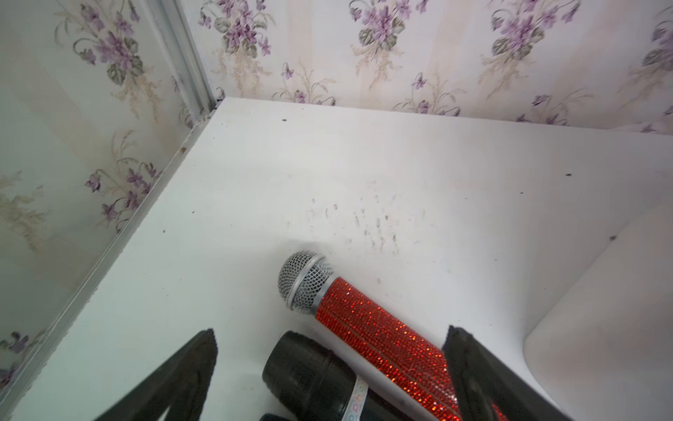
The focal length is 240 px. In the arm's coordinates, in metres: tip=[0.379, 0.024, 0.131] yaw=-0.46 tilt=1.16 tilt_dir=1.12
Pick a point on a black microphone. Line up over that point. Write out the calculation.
Black microphone: at (310, 371)
Where the gripper would land: (334, 372)
Offset right in the image ≈ -0.016 m
Offset up in the image ≈ 0.000 m
Image right, in the arm's axes = (cos(yaw), sin(yaw)) = (cos(-0.46), sin(-0.46)) = (0.896, -0.444)
Image up, in the arm's axes = (-sin(yaw), cos(yaw)) = (0.444, 0.896)
Move = offset right × image right + offset up × image up = -0.016 × (0.896, -0.444) + 0.000 × (0.444, 0.896) = (-0.014, 0.007) m
New position = tip + move = (0.379, 0.024) + (-0.014, 0.007) = (0.365, 0.031) m
Distance to move = √((-0.014)² + 0.007²) = 0.016 m
Lined up to begin with (within 0.02 m)? 0.016 < 0.02, so yes
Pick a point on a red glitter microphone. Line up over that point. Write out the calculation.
Red glitter microphone: at (382, 339)
Where the gripper would land: (334, 372)
Offset right in the image ≈ 0.037 m
Offset up in the image ≈ 0.020 m
Image right, in the arm's axes = (cos(yaw), sin(yaw)) = (cos(-0.46), sin(-0.46)) = (0.896, -0.444)
Image up, in the arm's axes = (-sin(yaw), cos(yaw)) = (0.444, 0.896)
Move = offset right × image right + offset up × image up = 0.037 × (0.896, -0.444) + 0.020 × (0.444, 0.896) = (0.042, 0.001) m
New position = tip + move = (0.379, 0.024) + (0.042, 0.001) = (0.421, 0.025) m
Distance to move = √(0.042² + 0.001²) = 0.042 m
Lined up to begin with (within 0.02 m)? 0.042 ≥ 0.02, so no
